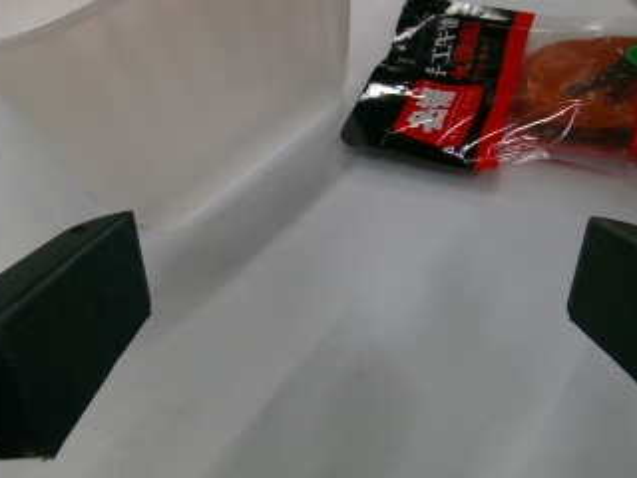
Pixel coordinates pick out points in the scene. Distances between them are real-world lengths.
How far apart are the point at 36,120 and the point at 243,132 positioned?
7.6 cm

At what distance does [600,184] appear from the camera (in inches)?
6.80

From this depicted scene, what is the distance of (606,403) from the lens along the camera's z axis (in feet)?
0.42

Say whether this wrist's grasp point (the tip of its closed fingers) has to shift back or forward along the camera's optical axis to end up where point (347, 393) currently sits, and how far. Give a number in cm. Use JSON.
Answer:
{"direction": "forward", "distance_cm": 2.7}

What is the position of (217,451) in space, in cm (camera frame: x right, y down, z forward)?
(-3.1, 6.5, 13.4)

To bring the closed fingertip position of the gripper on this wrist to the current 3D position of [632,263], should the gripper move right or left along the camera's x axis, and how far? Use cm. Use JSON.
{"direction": "right", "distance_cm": 4.3}

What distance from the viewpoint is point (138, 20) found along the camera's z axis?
0.12 metres

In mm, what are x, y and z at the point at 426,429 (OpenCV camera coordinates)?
(33, 58, 130)

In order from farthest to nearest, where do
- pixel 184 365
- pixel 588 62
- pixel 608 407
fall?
pixel 588 62 > pixel 184 365 > pixel 608 407

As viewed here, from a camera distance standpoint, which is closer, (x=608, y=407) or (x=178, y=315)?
(x=608, y=407)

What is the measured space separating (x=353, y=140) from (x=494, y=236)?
0.07m

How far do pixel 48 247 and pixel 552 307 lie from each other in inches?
5.78

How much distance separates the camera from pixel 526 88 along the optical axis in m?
0.19

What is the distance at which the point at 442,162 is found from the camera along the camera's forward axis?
0.595 ft

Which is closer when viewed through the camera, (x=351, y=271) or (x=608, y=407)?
(x=608, y=407)

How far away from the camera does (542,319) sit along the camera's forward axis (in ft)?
0.47

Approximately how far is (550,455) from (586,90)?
0.14m

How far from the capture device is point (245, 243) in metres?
0.18

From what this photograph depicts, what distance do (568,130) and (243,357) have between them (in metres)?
0.16

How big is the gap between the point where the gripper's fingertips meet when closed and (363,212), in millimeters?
69

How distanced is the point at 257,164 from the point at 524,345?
0.13 meters

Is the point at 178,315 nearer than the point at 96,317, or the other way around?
the point at 96,317

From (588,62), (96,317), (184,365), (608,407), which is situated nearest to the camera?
(96,317)

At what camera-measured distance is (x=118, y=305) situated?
7.9cm

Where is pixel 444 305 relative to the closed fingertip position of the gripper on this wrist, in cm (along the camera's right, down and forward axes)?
(3.2, 2.1, 4.0)

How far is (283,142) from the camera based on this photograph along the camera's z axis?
20.7 cm

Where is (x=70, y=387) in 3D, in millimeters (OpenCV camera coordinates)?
(-38, 23, 67)
